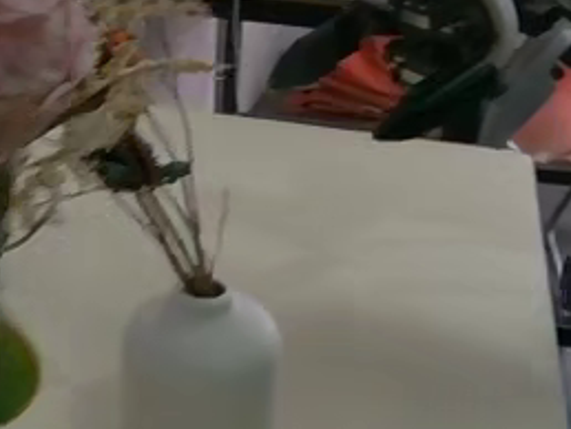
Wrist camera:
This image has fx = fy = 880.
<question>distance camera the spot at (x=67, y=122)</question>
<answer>Somewhere near 18.7 cm.</answer>
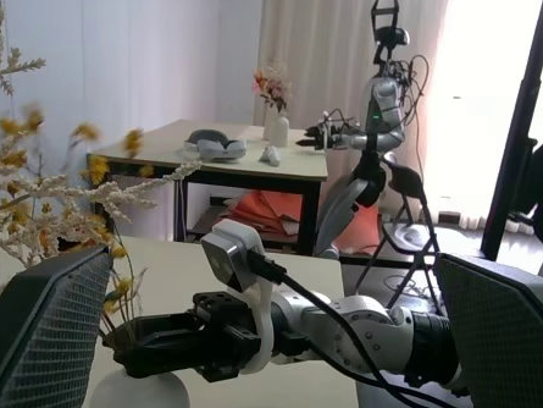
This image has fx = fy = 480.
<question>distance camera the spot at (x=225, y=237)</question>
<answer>Somewhere near 35.8 cm.</answer>
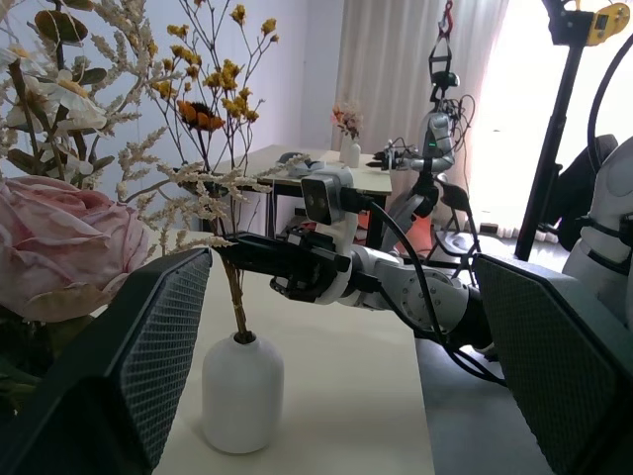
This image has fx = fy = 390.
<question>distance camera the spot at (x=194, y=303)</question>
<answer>Somewhere near 9.5 cm.</answer>
